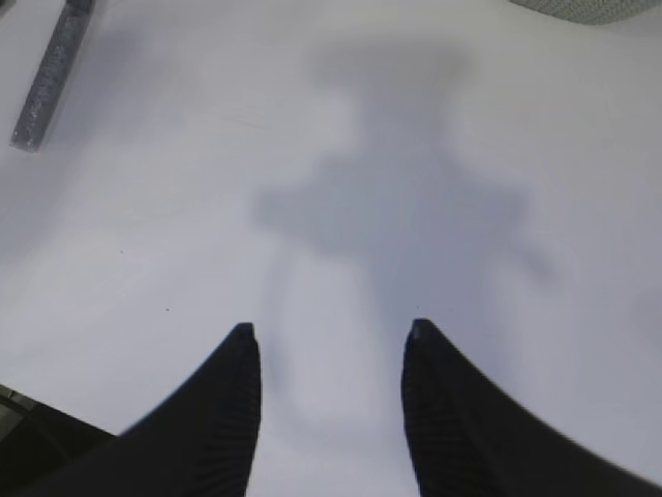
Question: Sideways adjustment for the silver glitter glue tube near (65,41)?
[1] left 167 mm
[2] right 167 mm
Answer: [1] left 167 mm

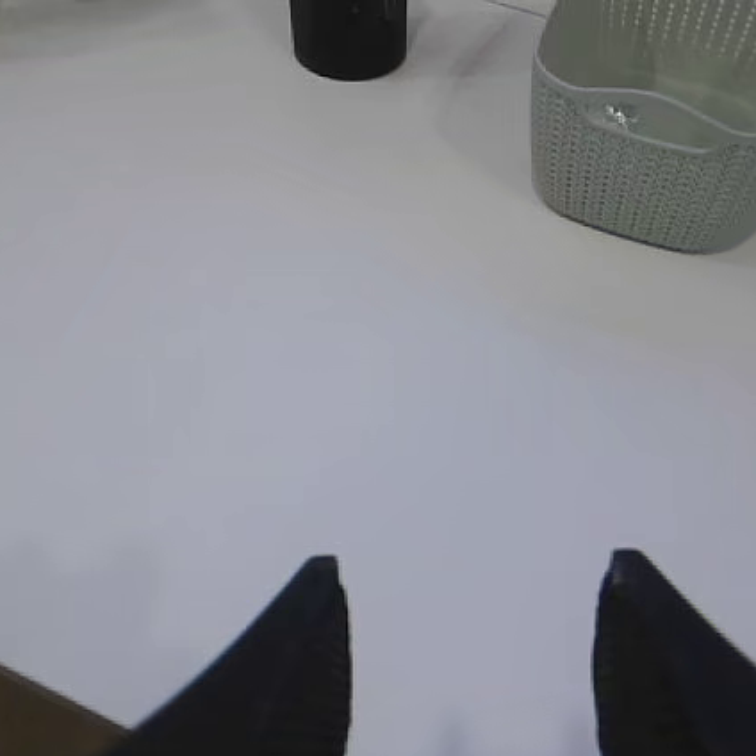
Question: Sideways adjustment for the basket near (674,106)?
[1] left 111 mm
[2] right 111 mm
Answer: [2] right 111 mm

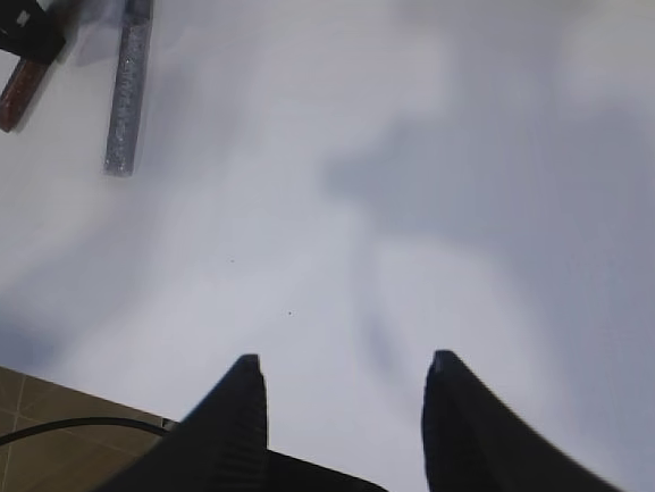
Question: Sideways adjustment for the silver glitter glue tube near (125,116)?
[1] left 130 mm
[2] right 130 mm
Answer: [1] left 130 mm

